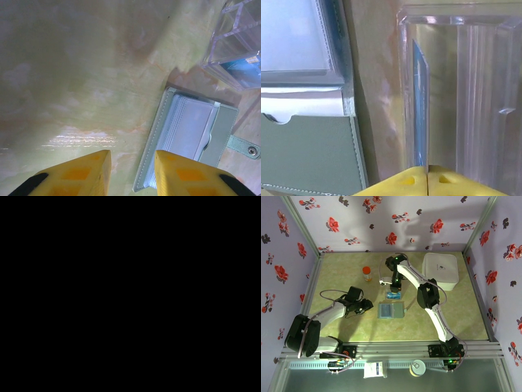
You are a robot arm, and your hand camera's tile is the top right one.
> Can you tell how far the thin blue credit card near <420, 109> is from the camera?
about 13.6 centimetres
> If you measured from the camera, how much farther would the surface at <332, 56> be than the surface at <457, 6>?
about 2.1 centimetres
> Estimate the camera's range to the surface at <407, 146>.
about 15.5 centimetres
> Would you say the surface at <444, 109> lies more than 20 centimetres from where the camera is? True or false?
false
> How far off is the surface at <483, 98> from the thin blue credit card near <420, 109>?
about 3.2 centimetres
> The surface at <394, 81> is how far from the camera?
about 14.3 centimetres
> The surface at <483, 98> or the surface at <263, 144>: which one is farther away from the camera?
the surface at <263, 144>
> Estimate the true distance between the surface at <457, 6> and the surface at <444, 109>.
about 5.2 centimetres
